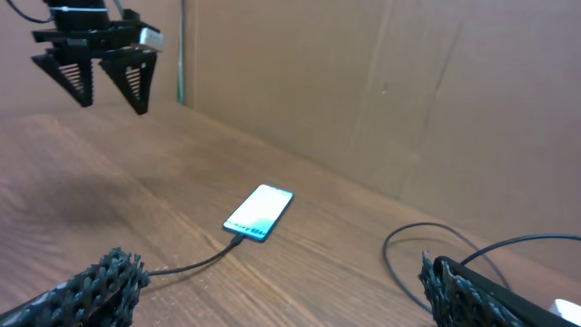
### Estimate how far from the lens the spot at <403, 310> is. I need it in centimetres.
Roughly 38.5 centimetres.

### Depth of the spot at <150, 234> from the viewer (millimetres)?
The camera is 445 millimetres from the spot at <150, 234>.

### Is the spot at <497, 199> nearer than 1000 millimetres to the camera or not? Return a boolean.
True

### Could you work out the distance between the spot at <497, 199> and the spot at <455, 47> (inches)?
11.3 inches

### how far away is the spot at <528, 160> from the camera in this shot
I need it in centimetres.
The spot at <528, 160> sits about 49.4 centimetres away.

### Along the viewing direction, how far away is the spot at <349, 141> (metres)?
Approximately 0.696 metres.

